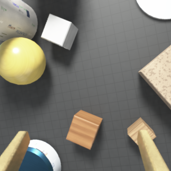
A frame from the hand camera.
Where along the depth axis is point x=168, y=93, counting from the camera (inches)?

It's 7.2 in away.

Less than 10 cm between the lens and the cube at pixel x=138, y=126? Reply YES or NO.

NO

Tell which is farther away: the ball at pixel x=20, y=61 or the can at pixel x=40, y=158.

That's the can.

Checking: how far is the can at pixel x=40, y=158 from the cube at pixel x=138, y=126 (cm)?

The distance is about 14.6 cm.

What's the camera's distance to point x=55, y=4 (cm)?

Looks like 25.2 cm.

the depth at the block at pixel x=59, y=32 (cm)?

Maybe 21.7 cm.

